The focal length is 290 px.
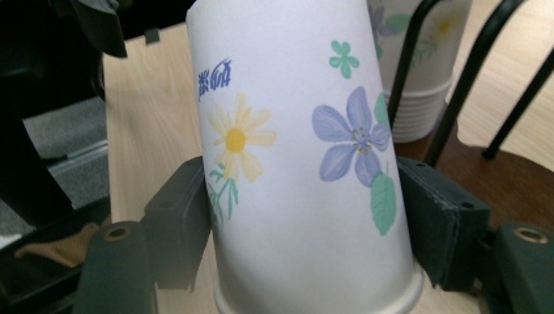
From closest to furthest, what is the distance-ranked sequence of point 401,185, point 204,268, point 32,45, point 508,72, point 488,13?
point 401,185, point 204,268, point 508,72, point 32,45, point 488,13

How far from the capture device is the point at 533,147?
213 millimetres

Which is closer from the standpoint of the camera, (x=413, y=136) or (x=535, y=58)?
(x=413, y=136)

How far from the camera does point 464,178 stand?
190 millimetres

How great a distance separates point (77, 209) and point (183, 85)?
247 millimetres

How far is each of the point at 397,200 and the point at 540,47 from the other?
1.158 ft

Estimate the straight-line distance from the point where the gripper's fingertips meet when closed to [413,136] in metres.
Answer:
0.137

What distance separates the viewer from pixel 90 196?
107.6 cm

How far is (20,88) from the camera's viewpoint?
29.8cm

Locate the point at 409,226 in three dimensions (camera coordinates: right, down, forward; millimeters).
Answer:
(34, 18, 73)

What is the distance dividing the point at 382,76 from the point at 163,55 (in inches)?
11.79

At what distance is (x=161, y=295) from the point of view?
0.571 ft

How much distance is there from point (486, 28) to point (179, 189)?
125mm

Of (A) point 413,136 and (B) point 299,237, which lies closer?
(B) point 299,237

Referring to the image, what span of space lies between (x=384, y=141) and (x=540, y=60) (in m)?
0.330

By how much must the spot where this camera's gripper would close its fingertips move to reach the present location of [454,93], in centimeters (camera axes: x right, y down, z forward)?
(7.2, -3.5, 1.6)

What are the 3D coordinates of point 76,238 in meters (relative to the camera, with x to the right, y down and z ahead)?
(-0.214, 0.088, 0.301)

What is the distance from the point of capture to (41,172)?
1.271 feet

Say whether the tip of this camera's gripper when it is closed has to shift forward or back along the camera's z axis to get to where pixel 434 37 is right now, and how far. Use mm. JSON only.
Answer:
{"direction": "forward", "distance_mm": 45}

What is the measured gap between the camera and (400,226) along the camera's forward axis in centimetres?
6.2

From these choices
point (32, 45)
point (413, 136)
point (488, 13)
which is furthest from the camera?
point (488, 13)

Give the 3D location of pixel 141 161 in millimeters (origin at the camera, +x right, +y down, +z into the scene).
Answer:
(-120, 4, 252)

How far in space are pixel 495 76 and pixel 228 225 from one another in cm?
31.6

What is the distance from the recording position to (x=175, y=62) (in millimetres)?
359

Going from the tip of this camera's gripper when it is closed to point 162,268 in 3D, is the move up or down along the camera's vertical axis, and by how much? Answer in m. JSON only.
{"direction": "down", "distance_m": 0.018}

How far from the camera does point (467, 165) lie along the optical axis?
0.196m

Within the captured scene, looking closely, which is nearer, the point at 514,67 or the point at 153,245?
the point at 153,245
